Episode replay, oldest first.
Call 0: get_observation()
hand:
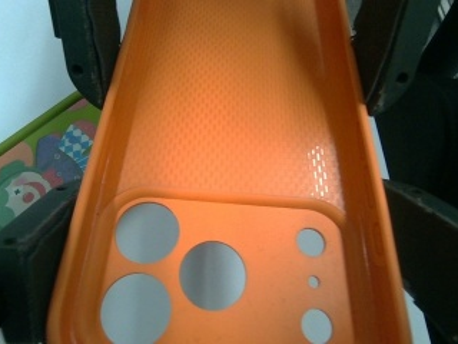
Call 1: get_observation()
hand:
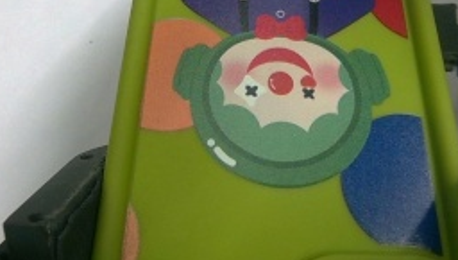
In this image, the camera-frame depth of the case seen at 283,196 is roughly 7.3 cm.
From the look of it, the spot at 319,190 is 7.3 cm from the camera.
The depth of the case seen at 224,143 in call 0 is 9.2 cm.
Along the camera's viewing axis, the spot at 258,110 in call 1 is 8.0 cm out.
